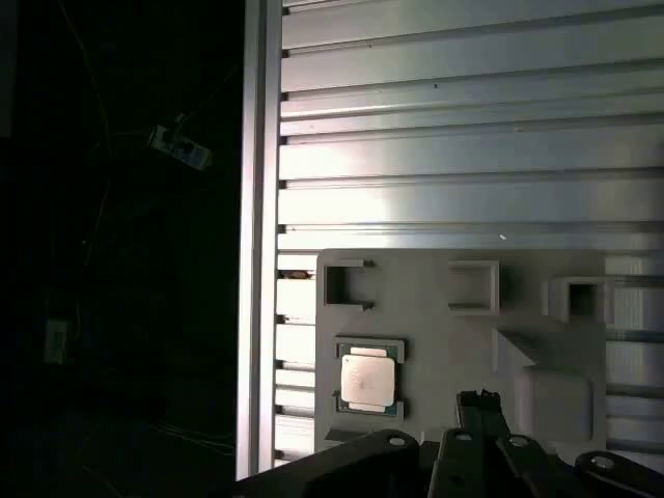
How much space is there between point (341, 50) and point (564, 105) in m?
0.186

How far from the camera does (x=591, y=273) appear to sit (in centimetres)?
29.8

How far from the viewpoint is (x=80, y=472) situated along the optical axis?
137.7cm

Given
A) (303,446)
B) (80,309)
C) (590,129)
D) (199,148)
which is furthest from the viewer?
(80,309)

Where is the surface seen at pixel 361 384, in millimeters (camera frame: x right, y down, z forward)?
(25, 100, 322)

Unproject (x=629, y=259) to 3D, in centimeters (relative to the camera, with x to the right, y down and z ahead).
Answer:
(21.7, 0.2, 29.5)

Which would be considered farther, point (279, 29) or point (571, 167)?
point (279, 29)

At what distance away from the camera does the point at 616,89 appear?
300mm

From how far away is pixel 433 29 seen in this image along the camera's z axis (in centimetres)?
33.6

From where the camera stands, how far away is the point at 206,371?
49.51 inches

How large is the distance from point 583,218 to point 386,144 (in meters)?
0.161

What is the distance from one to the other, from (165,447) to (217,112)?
1.068m

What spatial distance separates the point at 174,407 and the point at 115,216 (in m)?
0.649

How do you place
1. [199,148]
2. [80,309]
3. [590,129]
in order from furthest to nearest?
[80,309], [199,148], [590,129]

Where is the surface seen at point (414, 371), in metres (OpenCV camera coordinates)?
(0.067, 0.091, 0.326)

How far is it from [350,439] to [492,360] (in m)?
0.127

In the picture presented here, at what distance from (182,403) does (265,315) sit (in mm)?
1079

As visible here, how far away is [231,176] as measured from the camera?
125.3cm

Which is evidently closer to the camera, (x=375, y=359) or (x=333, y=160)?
(x=375, y=359)

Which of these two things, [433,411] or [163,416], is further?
[163,416]

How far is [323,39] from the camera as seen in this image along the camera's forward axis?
360mm

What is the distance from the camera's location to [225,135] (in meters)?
1.262

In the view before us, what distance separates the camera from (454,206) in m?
0.328
